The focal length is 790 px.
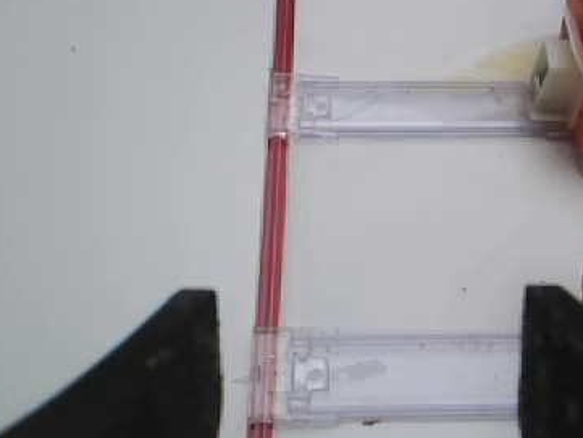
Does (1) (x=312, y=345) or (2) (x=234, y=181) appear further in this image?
(2) (x=234, y=181)

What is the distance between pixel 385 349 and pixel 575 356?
0.253 metres

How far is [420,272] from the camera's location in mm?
358

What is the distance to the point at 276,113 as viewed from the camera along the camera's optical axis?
0.405 meters

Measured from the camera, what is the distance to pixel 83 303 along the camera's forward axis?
36.2 cm

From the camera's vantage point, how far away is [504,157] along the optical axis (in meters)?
0.385

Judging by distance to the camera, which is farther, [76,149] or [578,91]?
[76,149]

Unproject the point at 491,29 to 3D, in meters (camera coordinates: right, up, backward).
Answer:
(0.111, 0.105, -0.426)

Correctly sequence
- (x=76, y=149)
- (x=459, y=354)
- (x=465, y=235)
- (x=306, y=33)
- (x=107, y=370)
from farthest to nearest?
(x=306, y=33)
(x=76, y=149)
(x=465, y=235)
(x=459, y=354)
(x=107, y=370)

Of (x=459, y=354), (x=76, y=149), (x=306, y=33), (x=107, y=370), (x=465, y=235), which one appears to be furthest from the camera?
(x=306, y=33)

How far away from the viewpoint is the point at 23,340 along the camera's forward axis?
35.5cm

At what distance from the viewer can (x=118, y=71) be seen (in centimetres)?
42.5

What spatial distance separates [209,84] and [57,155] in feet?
0.271

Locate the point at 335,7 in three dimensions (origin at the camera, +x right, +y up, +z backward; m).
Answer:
(0.024, 0.120, -0.440)

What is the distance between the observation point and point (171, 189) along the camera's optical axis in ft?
1.271

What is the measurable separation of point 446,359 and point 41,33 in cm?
27.8

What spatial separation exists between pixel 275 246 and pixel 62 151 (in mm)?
119

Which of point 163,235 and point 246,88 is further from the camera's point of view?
point 246,88

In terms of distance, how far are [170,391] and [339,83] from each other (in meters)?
0.332

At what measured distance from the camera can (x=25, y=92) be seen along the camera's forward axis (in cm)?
42.1

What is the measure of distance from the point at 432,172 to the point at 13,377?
205mm

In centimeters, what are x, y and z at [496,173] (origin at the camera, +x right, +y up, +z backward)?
(10.1, 2.2, -38.1)

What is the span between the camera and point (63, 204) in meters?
0.387
